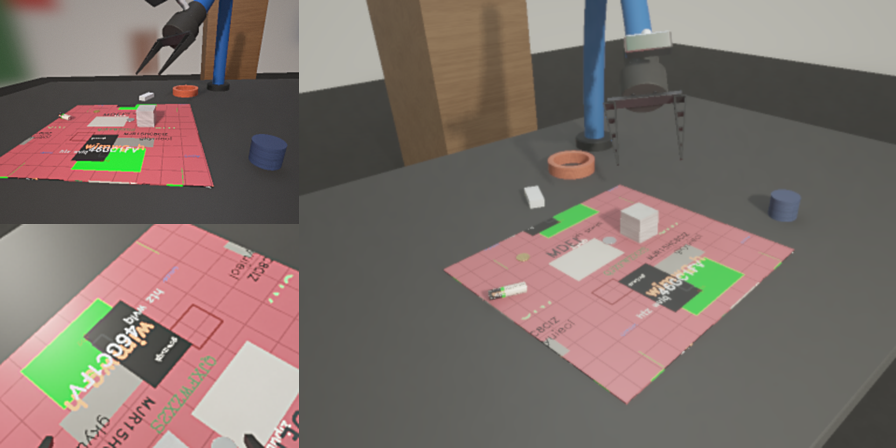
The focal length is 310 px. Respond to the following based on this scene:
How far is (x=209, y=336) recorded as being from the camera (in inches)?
12.73

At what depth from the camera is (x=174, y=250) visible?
0.394 metres

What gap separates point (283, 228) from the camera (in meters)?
0.411

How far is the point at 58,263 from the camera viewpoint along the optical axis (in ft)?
1.300

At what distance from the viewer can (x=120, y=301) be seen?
35.3cm

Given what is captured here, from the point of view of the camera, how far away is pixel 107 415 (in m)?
0.279

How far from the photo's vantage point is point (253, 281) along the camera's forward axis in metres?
0.362
